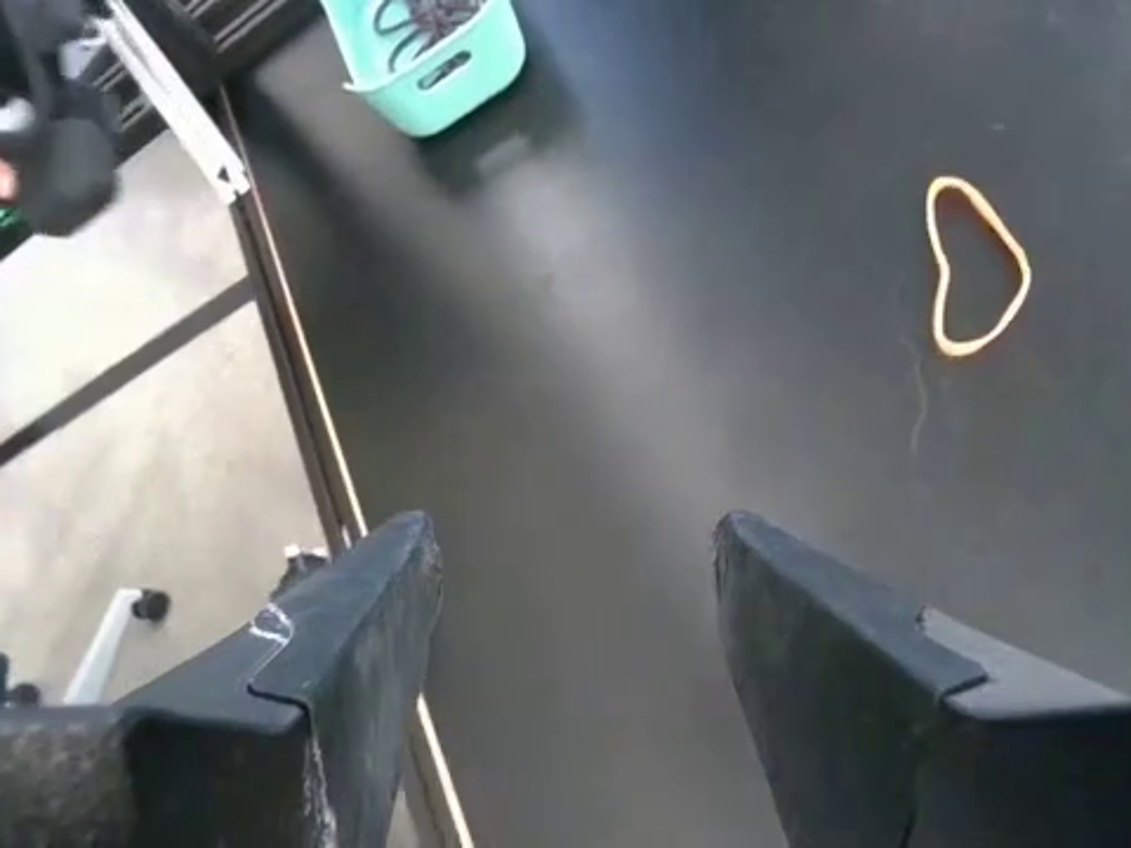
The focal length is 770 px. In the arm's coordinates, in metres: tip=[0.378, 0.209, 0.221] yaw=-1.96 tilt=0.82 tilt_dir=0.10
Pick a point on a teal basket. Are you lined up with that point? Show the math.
Teal basket: pixel (427, 95)
Spot straight below the gripper: (807, 642)
Gap right in the picture ≈ -0.155 m
Gap up in the picture ≈ 0.289 m
Picture right, in the arm's axes = (cos(yaw), sin(yaw)) = (cos(-1.96), sin(-1.96)) = (-0.379, -0.925)
Picture up, in the arm's axes = (-sin(yaw), cos(yaw)) = (0.925, -0.379)
Move = gap right * picture right + gap up * picture up = -0.155 * (-0.379, -0.925) + 0.289 * (0.925, -0.379) = (0.326, 0.034) m
Target = tip + move = (0.378, 0.209) + (0.326, 0.034) = (0.704, 0.243) m
Length of the move = sqrt(0.326^2 + 0.034^2) = 0.328 m
Lined up (within 0.02 m)? 0.328 >= 0.02, so no
